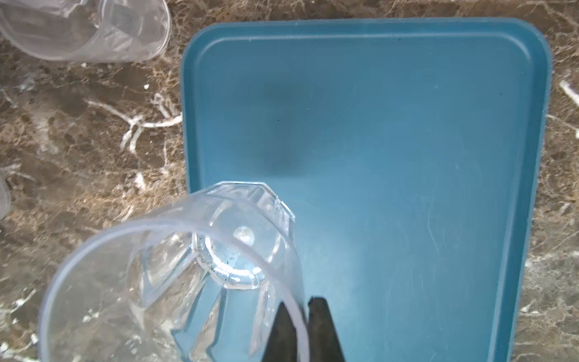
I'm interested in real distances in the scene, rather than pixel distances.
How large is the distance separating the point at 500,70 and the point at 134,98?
0.948ft

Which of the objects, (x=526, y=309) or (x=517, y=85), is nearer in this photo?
(x=517, y=85)

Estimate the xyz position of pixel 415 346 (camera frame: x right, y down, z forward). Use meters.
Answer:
(0.113, 0.137, 0.255)

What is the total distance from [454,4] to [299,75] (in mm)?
123

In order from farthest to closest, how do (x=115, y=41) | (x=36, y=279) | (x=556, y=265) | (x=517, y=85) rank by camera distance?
1. (x=36, y=279)
2. (x=556, y=265)
3. (x=517, y=85)
4. (x=115, y=41)

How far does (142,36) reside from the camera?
18.2cm

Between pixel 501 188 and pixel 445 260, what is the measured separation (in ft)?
0.230

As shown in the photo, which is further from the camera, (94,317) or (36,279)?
(36,279)

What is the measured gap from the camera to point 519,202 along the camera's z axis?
0.212 m

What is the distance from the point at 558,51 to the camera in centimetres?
18.9

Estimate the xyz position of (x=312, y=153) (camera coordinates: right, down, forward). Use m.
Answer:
(0.019, -0.021, 0.223)

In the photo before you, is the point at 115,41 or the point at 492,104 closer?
the point at 115,41

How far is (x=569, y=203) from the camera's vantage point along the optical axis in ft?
0.704

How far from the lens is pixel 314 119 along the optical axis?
0.216 meters

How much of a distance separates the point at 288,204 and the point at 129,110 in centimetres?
15.3

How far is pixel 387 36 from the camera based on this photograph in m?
0.195

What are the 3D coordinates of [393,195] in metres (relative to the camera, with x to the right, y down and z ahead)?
(0.085, 0.010, 0.223)

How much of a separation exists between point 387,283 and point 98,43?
26.0cm

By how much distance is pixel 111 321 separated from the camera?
4.27 inches

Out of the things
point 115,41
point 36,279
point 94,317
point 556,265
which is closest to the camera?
point 94,317

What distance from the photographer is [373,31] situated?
194 millimetres

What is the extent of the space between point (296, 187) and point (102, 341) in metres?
0.153

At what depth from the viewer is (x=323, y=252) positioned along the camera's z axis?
0.243 m
